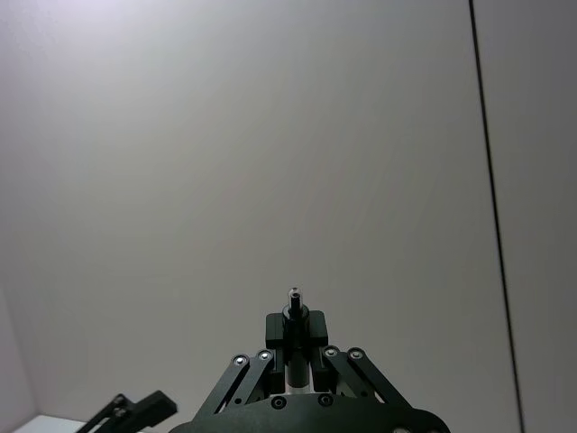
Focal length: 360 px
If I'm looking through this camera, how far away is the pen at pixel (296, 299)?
15.9 centimetres from the camera.
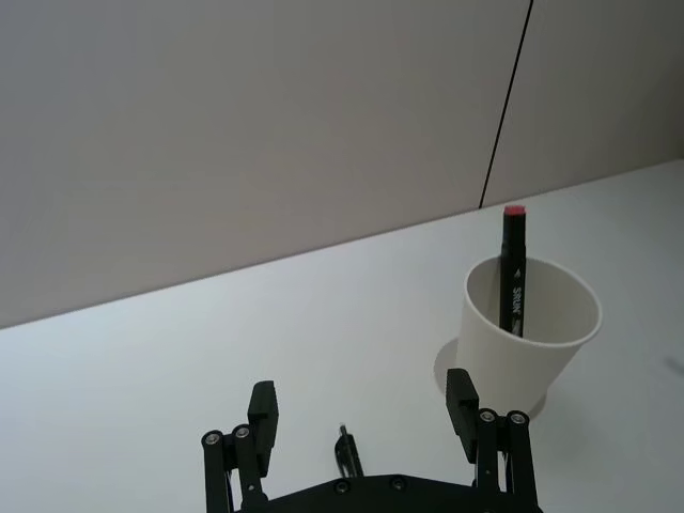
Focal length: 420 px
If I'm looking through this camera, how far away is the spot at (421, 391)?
34.0 centimetres from the camera.
